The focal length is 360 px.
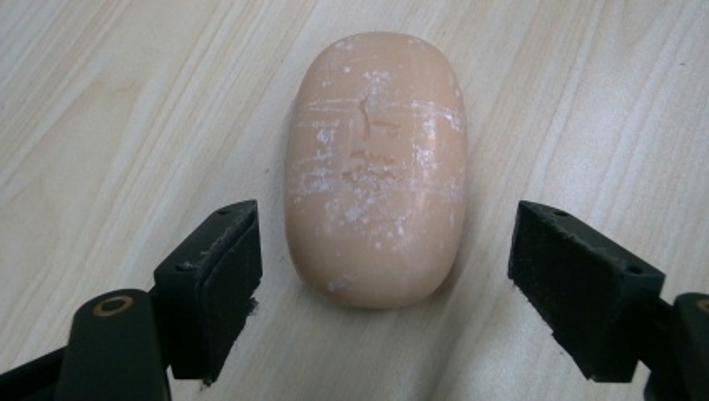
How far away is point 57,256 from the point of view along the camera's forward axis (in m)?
0.137

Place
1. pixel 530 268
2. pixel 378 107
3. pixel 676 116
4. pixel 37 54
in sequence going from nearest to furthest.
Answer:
1. pixel 530 268
2. pixel 378 107
3. pixel 676 116
4. pixel 37 54

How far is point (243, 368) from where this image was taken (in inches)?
4.93

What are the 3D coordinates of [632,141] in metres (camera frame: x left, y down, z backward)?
(-0.101, -0.022, -0.130)

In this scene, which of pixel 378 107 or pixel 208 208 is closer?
pixel 378 107

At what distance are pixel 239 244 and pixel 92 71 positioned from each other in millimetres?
127

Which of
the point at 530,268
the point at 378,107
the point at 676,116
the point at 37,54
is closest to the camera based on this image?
the point at 530,268

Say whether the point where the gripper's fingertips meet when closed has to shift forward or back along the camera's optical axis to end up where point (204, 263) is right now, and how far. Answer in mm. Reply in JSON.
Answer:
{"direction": "back", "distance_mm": 46}

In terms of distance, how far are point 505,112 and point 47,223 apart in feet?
0.594

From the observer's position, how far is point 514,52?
0.459 ft

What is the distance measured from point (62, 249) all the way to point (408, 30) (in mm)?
159

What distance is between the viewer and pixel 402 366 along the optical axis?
122 mm

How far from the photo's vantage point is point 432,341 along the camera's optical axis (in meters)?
0.123

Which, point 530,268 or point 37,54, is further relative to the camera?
point 37,54

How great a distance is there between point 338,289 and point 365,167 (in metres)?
0.037

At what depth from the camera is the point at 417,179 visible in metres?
0.106

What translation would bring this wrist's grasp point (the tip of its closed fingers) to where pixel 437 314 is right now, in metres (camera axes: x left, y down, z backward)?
(-0.019, 0.032, -0.011)

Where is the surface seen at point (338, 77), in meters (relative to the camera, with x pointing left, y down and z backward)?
(0.005, -0.039, -0.115)

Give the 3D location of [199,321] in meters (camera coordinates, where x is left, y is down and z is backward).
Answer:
(0.028, 0.022, -0.066)

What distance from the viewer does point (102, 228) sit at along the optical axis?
0.453ft

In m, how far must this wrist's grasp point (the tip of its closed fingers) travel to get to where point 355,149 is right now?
0.025

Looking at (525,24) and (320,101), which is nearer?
(320,101)

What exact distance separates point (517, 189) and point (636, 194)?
0.041 m

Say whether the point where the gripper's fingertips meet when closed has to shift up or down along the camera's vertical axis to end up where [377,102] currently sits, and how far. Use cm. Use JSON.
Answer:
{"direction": "up", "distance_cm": 3.7}

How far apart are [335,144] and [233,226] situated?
4.3 centimetres

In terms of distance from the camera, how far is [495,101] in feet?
0.449

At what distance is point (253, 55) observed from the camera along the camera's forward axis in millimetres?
147
